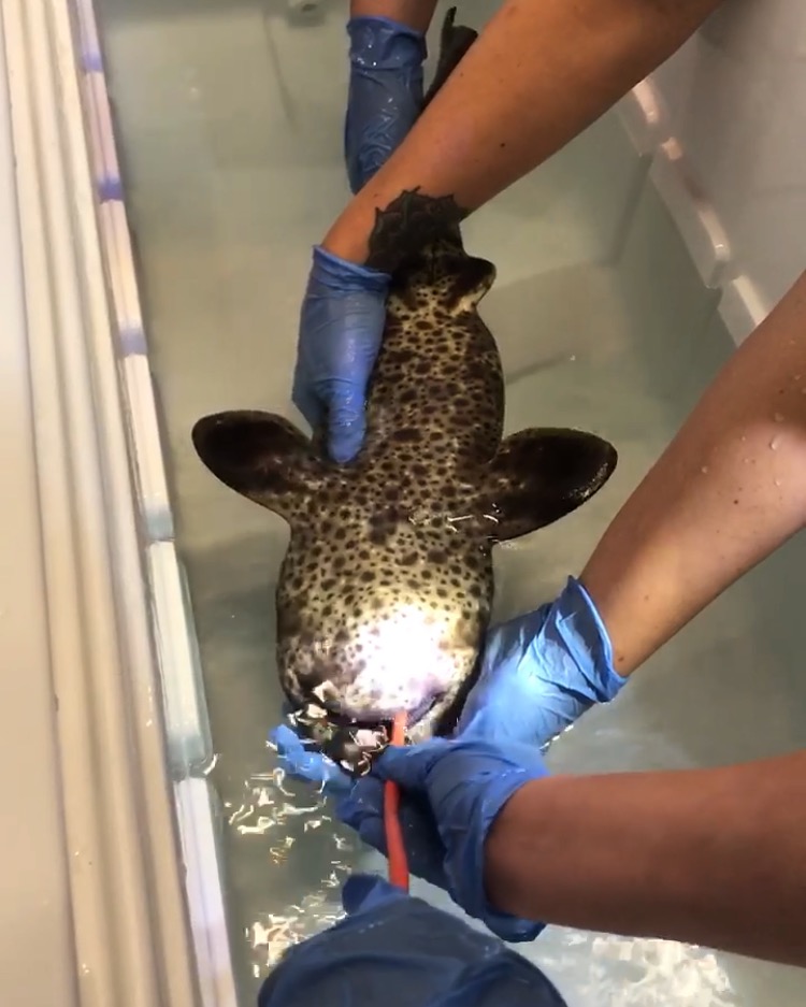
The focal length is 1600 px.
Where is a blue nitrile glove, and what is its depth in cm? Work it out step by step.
Location: (515, 684)
Opposite edges: (292, 774), (608, 642)
Span in the image = √((608 - 292)² + (774 - 642)²) = 342 px
Actual span ≈ 21.9 cm
Depth = focal length · actual span / span in the image = 1600 · 21.9 / 342 = 102.5 cm
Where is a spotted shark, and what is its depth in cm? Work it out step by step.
Location: (401, 511)
Opposite edges: (342, 763), (471, 32)
Span in the image = √((471 - 342)² + (763 - 32)²) = 742 px
Actual span ≈ 49.8 cm
Depth = focal length · actual span / span in the image = 1600 · 49.8 / 742 = 107.4 cm
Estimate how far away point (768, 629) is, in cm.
121.1
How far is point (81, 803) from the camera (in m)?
0.836
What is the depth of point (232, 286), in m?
1.376
